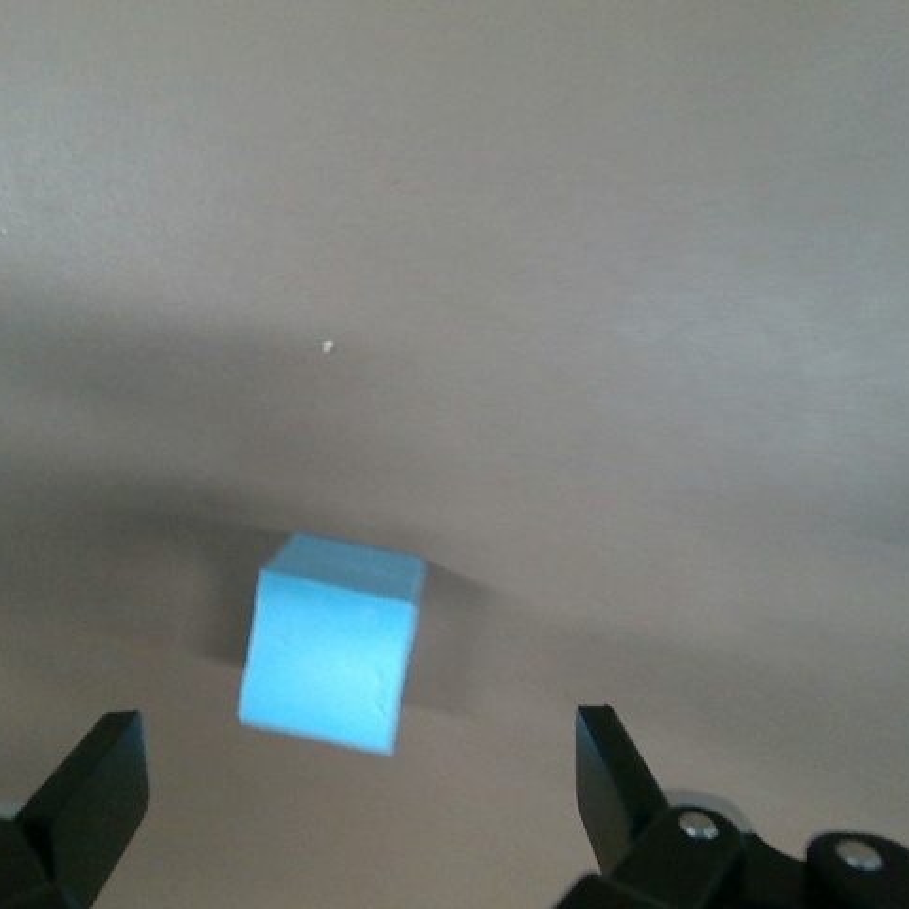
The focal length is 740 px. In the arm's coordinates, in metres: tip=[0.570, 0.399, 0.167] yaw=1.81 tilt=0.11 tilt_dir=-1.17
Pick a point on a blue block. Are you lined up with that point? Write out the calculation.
Blue block: pixel (330, 644)
Going straight down, the gripper lands at: (421, 542)
Error right in the image ≈ -0.028 m
Error up in the image ≈ -0.023 m
Image right, in the arm's axes = (cos(yaw), sin(yaw)) = (cos(1.81), sin(1.81)) = (-0.237, 0.972)
Image up, in the arm's axes = (-sin(yaw), cos(yaw)) = (-0.972, -0.237)
Move = error right · image right + error up · image up = -0.028 · (-0.237, 0.972) + (-0.023) · (-0.972, -0.237) = (0.029, -0.022) m
Target = tip + move = (0.570, 0.399) + (0.029, -0.022) = (0.599, 0.377) m
Distance to move = √(0.029² + (-0.022)²) = 0.036 m
Lined up (within 0.02 m)? 0.036 ≥ 0.02, so no
